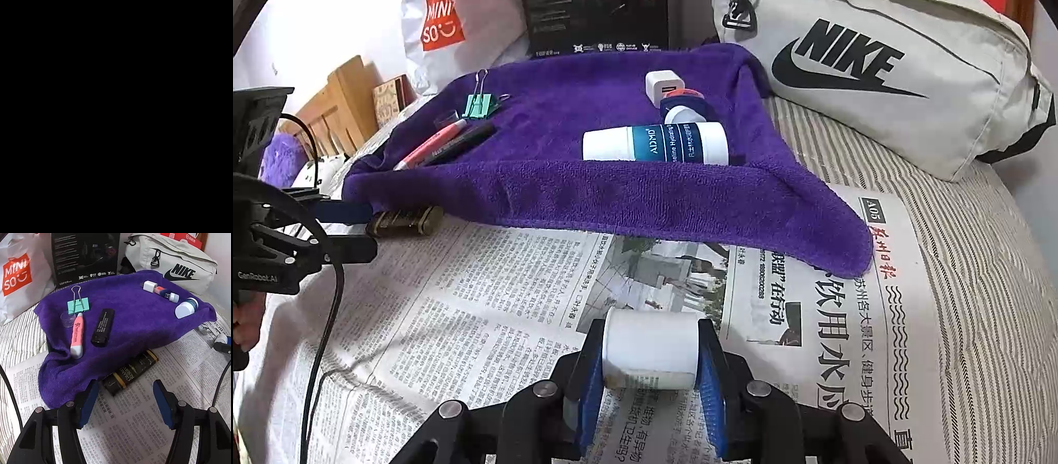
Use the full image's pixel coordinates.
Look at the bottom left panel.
To grasp the black-and-gold bar seen at (131, 370), the gripper must open about 2.2 cm.
Between the black-and-gold bar seen at (131, 370) and the white-and-blue bottle seen at (186, 308), the greater distance from the camera belongs to the white-and-blue bottle.
Looking through the camera, the teal binder clip seen at (78, 305) is about 18.8 cm away.
